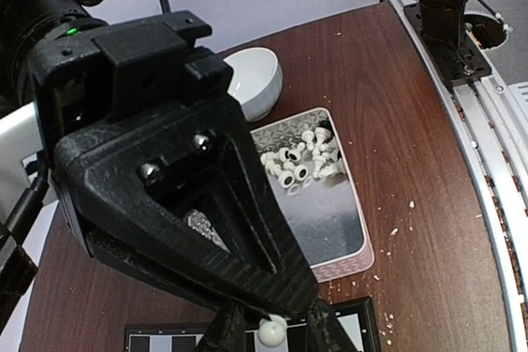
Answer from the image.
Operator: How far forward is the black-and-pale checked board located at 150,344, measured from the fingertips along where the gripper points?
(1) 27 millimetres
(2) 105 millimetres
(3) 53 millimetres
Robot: (2) 105 millimetres
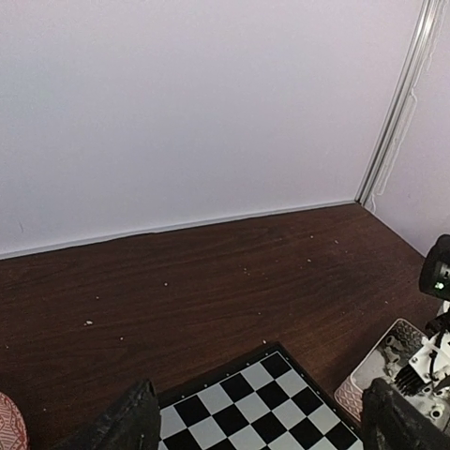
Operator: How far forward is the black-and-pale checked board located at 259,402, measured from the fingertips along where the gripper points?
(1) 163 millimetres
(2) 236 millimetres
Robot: (1) 163 millimetres
